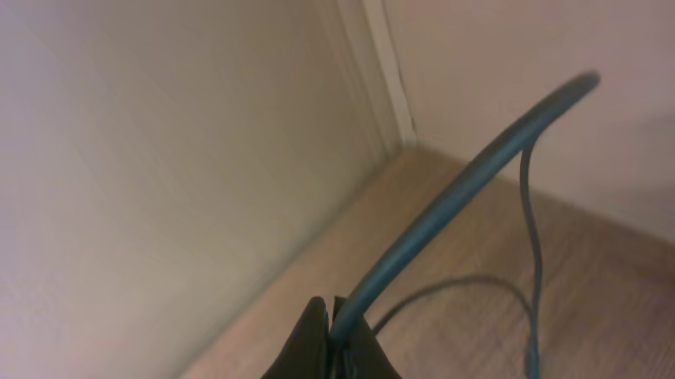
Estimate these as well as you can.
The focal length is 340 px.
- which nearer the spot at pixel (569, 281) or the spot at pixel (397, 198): the spot at pixel (569, 281)
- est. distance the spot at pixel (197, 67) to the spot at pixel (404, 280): 32 cm
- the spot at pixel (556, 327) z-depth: 32 cm
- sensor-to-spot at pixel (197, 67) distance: 32 cm
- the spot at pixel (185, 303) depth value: 42 cm
